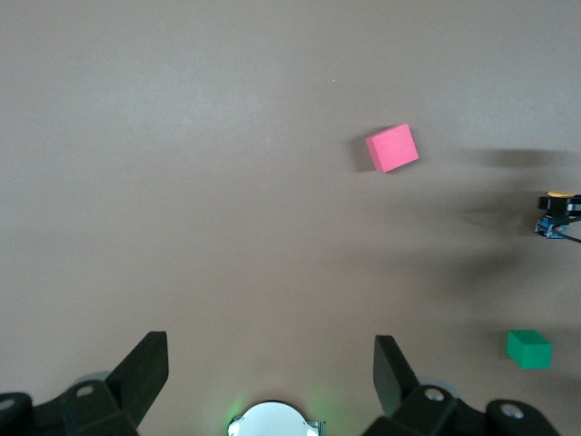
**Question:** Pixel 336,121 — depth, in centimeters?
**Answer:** 60.7 cm, roughly.

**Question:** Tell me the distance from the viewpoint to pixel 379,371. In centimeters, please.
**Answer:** Approximately 14.5 cm.

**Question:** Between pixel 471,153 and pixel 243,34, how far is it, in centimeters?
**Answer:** That's roughly 43.9 cm.

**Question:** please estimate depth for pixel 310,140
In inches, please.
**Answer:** Its depth is about 24.2 in.

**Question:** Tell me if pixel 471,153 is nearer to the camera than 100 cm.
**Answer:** Yes

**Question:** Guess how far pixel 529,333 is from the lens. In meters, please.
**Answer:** Its depth is about 0.662 m.

